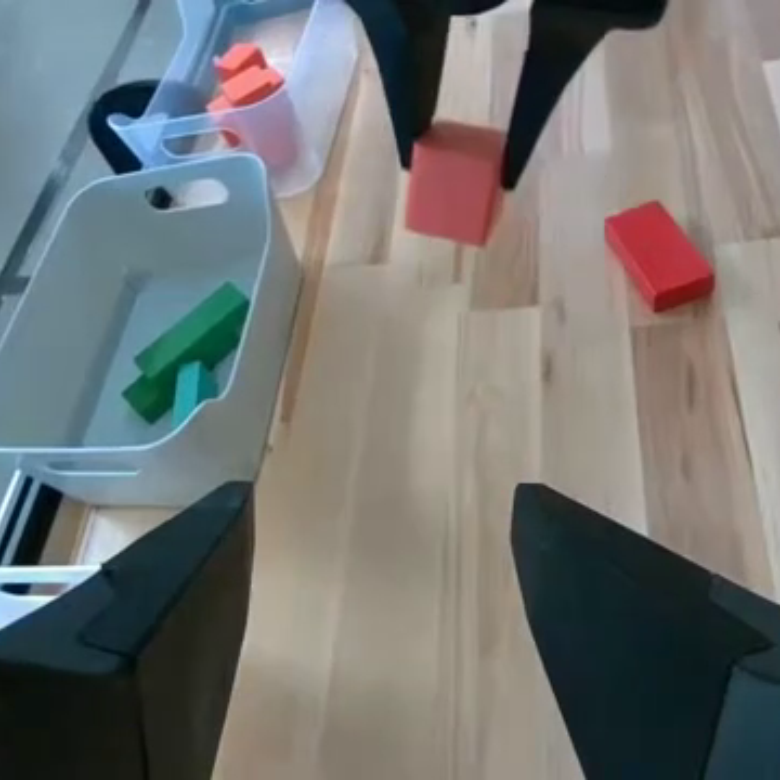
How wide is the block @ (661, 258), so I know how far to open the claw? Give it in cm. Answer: About 3.6 centimeters
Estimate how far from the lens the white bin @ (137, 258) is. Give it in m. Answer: About 0.482 meters
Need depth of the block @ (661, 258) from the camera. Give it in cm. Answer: About 35.6 centimeters
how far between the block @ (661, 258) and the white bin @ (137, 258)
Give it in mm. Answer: About 328 millimeters
